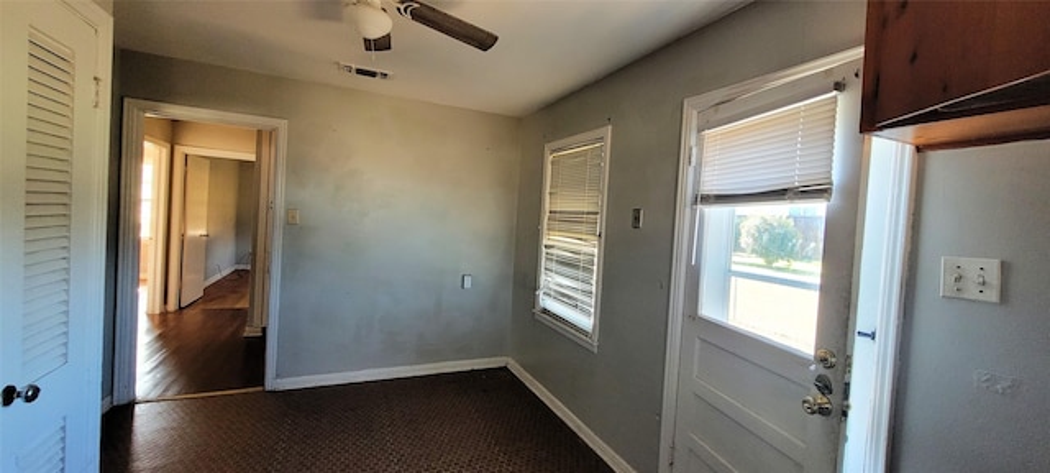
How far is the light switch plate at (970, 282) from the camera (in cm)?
110.4
